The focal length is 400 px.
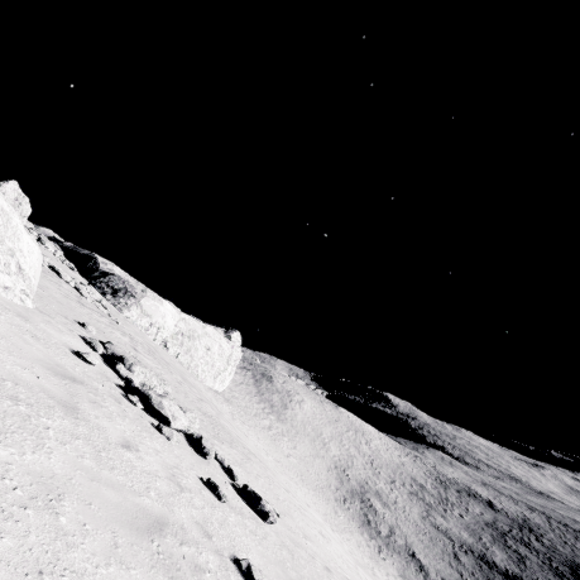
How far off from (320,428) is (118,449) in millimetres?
62574

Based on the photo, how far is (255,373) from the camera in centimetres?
7158

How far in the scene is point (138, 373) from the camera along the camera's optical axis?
491 inches

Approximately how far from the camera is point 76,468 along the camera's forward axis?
4.90 meters

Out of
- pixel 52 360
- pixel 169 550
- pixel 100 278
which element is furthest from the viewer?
pixel 100 278

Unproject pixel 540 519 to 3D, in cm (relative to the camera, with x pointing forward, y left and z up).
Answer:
(7239, -4923, -4544)

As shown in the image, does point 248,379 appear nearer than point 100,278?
No

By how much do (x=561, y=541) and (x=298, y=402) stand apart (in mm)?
51144

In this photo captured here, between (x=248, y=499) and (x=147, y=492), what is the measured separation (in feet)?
18.3

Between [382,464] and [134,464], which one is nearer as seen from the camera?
[134,464]

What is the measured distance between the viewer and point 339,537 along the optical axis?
32.3 metres

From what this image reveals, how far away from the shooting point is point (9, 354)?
6.84 metres

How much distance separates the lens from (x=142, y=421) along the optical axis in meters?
9.33

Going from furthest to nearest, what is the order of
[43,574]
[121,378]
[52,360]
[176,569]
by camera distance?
[121,378]
[52,360]
[176,569]
[43,574]

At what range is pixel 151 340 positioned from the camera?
3719cm

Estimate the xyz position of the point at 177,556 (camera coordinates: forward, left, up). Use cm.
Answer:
(478, 135, -326)

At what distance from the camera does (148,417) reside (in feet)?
33.1

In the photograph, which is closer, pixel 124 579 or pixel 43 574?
pixel 43 574

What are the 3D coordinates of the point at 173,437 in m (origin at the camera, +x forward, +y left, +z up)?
(9.81, 2.78, -3.65)

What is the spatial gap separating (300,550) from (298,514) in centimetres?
590

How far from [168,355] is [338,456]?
33632 mm

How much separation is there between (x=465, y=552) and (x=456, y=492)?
87.5ft

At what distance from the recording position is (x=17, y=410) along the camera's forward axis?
16.9ft
